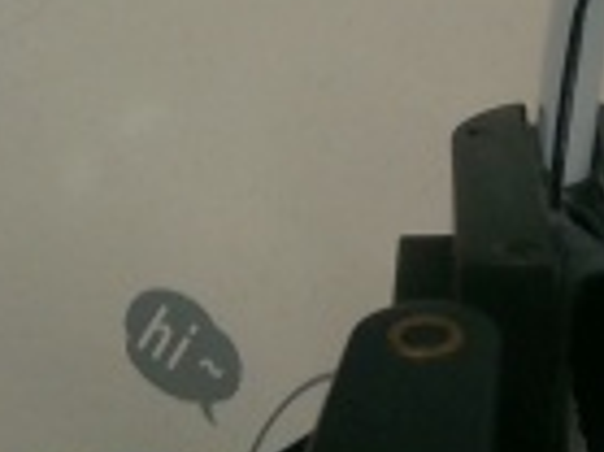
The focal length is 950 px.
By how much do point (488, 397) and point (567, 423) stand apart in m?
0.024

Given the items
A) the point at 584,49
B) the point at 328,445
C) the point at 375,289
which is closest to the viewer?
the point at 328,445

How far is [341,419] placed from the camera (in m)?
0.064

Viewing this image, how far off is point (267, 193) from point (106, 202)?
40 mm

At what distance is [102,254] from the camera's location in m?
0.227

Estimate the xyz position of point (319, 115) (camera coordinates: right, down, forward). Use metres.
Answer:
(0.004, -0.025, 0.217)

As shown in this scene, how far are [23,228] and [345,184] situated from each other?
0.079 metres

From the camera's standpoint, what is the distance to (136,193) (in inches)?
8.99

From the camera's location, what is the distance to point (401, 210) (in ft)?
0.664

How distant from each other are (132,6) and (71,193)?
5.0 centimetres

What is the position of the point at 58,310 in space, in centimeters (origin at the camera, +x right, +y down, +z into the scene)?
(-5.3, 1.8, 22.7)

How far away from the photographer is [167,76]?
0.235 metres

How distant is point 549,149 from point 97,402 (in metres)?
0.142

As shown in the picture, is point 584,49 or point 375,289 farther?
point 375,289

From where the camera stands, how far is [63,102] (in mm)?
244

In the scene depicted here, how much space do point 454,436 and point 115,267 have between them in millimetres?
171

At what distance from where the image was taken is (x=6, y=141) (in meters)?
0.247

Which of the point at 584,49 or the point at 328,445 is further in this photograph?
the point at 584,49

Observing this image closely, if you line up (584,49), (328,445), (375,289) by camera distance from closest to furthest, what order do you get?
(328,445) → (584,49) → (375,289)

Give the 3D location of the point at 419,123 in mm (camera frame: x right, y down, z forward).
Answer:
(26, -23, 206)

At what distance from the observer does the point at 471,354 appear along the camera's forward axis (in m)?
0.069

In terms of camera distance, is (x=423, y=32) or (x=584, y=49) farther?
(x=423, y=32)

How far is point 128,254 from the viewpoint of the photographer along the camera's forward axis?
0.225 m
